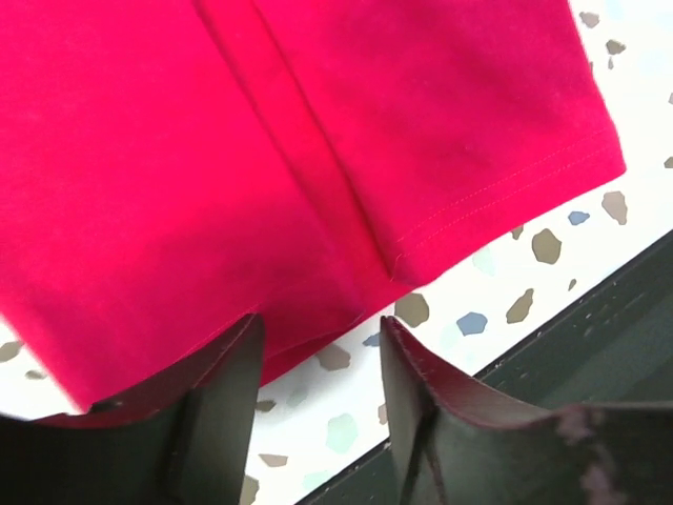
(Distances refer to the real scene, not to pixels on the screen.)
The straight-line distance between pixel 442,319 and pixel 421,473 is 11 cm.
From the look of it, pixel 409,404 is 9 cm from the camera.
Along the camera's viewing axis, pixel 297,279 is 15 cm out.
From where the picture was taken, pixel 563,375 is about 21 cm away.
Pixel 568,20 sits 16 cm from the camera.
